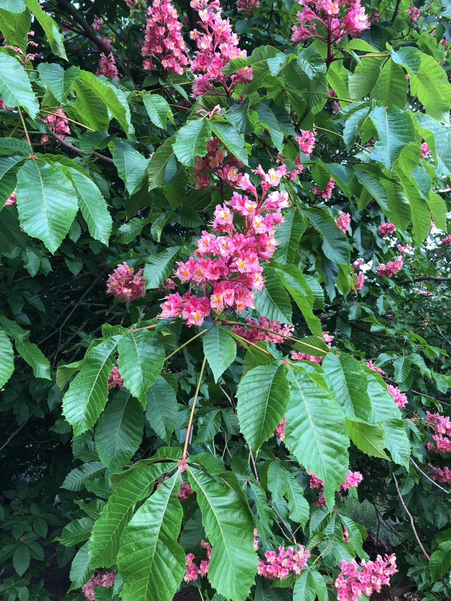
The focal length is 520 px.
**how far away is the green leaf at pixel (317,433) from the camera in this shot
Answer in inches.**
About 17.4in from the camera.

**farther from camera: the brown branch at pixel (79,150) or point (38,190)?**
The brown branch at pixel (79,150) is further.

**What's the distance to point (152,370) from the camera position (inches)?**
It's 19.3in away.

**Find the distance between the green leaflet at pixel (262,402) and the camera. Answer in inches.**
Estimated at 18.1in.

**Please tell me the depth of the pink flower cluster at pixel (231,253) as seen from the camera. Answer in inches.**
Looks like 20.5in.

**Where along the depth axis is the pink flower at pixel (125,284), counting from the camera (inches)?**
That's 34.1in.

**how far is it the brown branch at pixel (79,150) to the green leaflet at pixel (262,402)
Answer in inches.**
About 22.4in apart.

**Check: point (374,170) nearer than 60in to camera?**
yes

